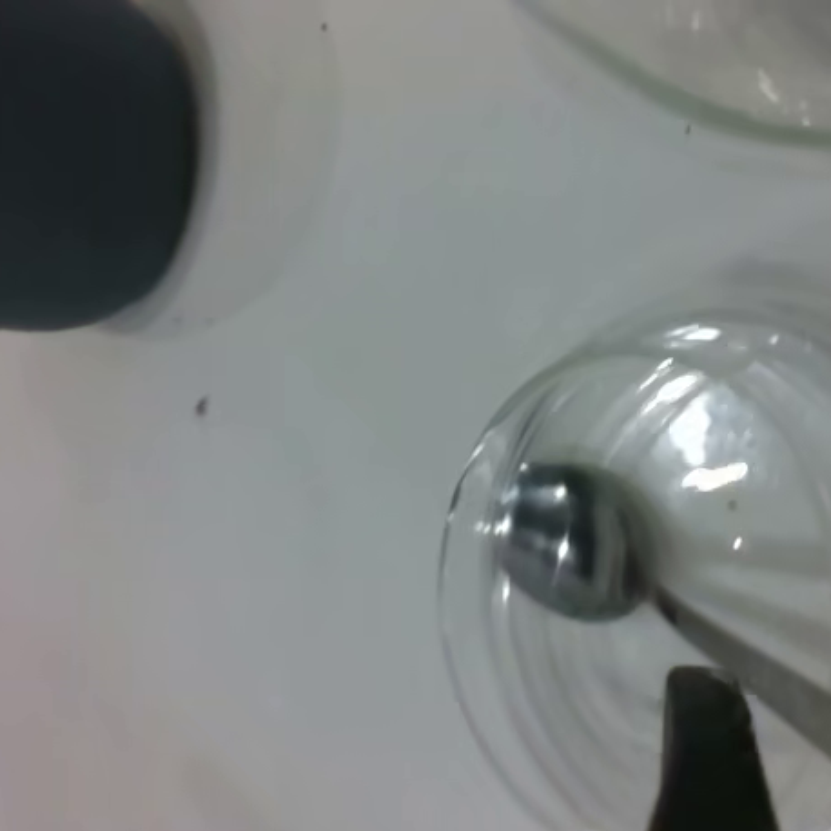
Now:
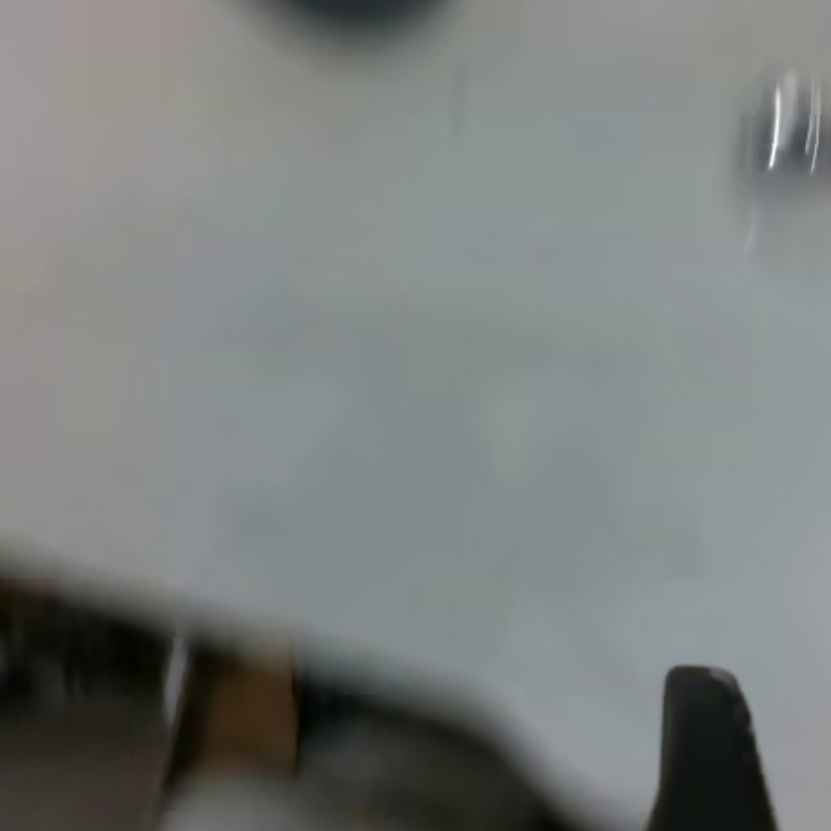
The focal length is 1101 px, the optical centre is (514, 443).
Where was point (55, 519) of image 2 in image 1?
out of view
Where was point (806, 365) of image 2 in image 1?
out of view
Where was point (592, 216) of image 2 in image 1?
[357, 727]
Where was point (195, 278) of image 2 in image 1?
[18, 711]
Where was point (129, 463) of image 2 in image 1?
out of view
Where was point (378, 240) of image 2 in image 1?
[153, 703]
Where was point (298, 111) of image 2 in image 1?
[89, 508]
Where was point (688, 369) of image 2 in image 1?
out of view
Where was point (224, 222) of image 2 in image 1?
[36, 644]
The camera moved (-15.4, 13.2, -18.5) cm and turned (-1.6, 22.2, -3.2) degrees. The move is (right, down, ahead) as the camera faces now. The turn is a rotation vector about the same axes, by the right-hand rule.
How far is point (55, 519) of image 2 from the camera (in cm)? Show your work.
In image 1: out of view, so can't triangulate
Estimated depth ≈ 47.8 cm
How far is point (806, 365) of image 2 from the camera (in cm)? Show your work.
In image 1: out of view, so can't triangulate
Estimated depth ≈ 36.9 cm
